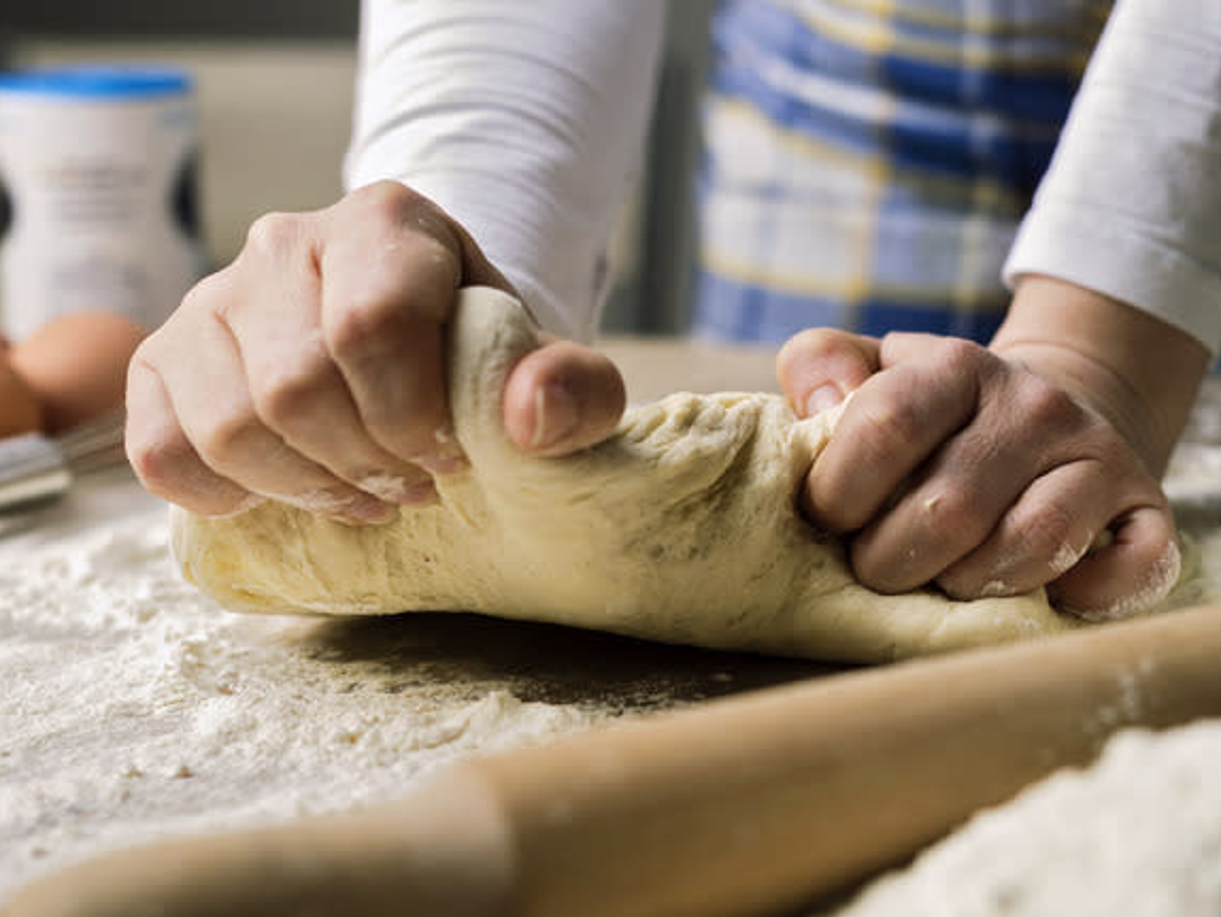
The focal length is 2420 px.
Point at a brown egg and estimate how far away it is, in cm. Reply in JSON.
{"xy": [77, 364], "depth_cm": 88.9}
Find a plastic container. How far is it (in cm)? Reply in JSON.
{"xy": [92, 192], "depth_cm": 107.1}
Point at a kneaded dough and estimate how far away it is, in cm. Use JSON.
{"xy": [600, 530], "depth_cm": 63.5}
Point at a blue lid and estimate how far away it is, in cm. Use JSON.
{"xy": [92, 81], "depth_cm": 106.7}
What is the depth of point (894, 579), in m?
0.655
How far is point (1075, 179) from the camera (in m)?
0.735
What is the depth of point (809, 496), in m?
0.662
